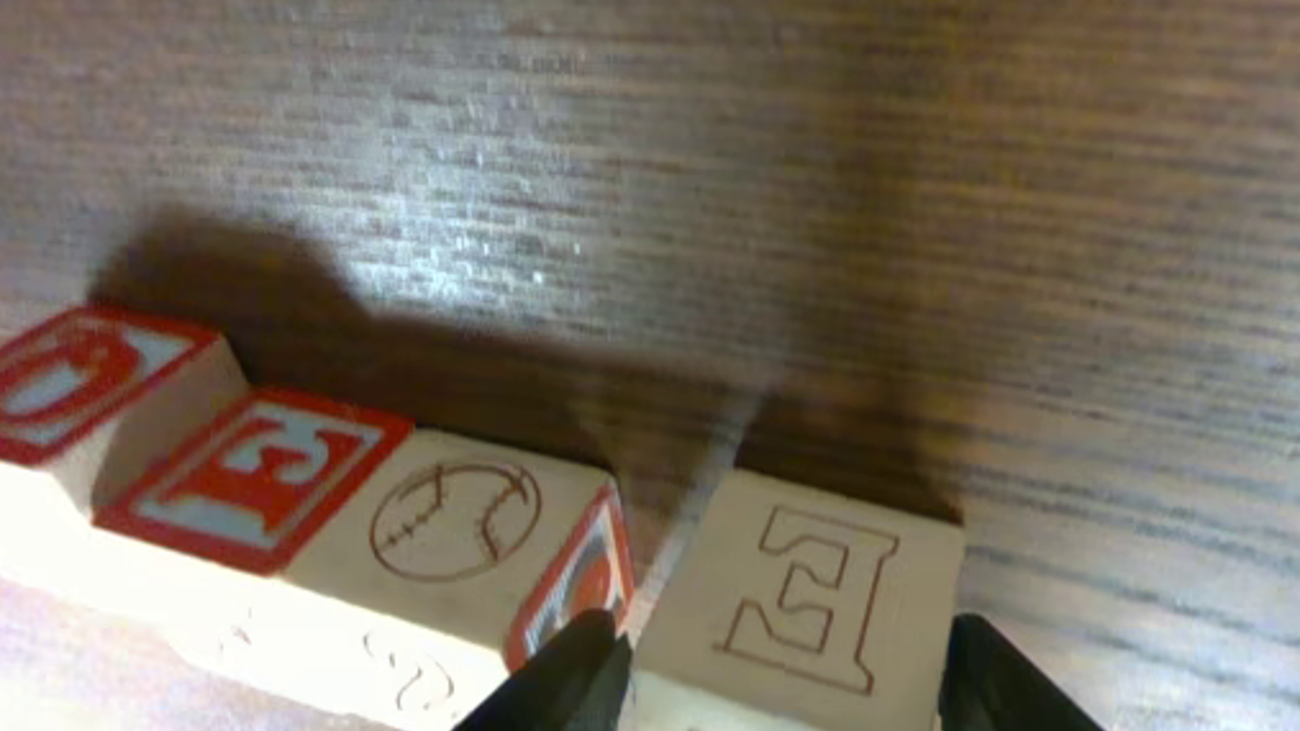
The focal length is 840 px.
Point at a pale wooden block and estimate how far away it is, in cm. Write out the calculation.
Pixel: (798, 624)
Opposite edges: (650, 623), (936, 695)
Apparent size = √((936 - 650)² + (695 - 623)²) = 295 px
True size ≈ 2.9 cm
Distance = focal length × true size / apparent size = 840 × 2.9 / 295 = 8.3 cm
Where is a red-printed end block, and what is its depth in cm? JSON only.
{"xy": [247, 491], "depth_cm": 10.8}
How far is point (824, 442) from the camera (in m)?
0.100
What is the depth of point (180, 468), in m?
0.111
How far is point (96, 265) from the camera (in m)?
0.122
